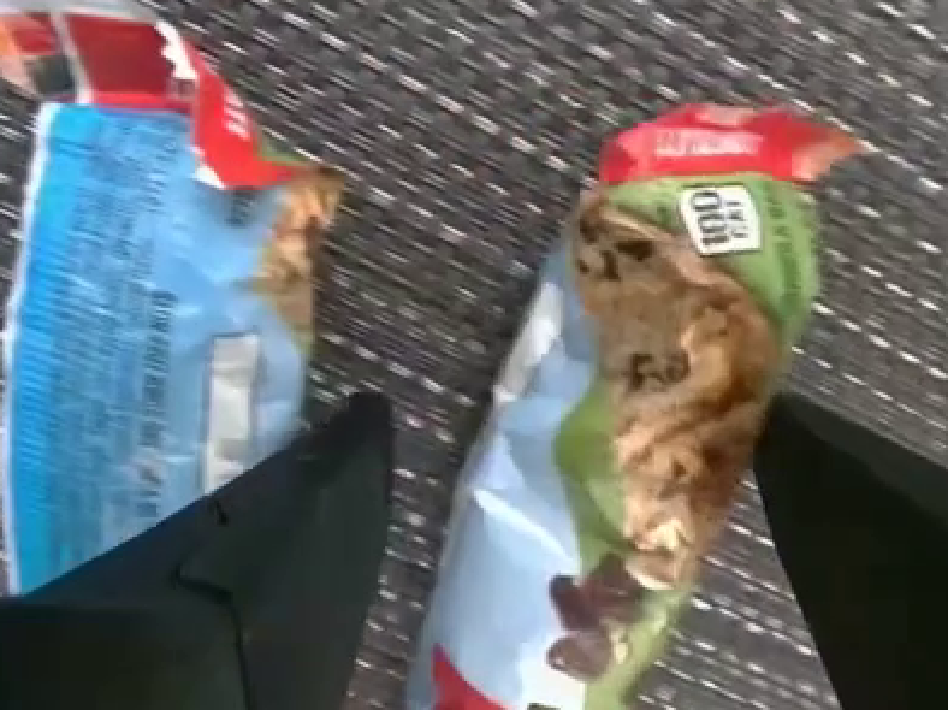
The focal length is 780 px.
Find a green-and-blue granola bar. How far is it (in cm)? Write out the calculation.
Pixel: (648, 415)
Endpoints: (498, 383), (742, 479)
Apparent span = sqrt((742 - 498)**2 + (479 - 383)**2) = 262 px
Actual span ~ 3.2 cm
Depth = focal length * actual span / apparent span = 780 * 3.2 / 262 = 9.5 cm
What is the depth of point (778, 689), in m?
0.132
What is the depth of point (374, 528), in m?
0.093
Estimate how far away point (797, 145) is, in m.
0.093
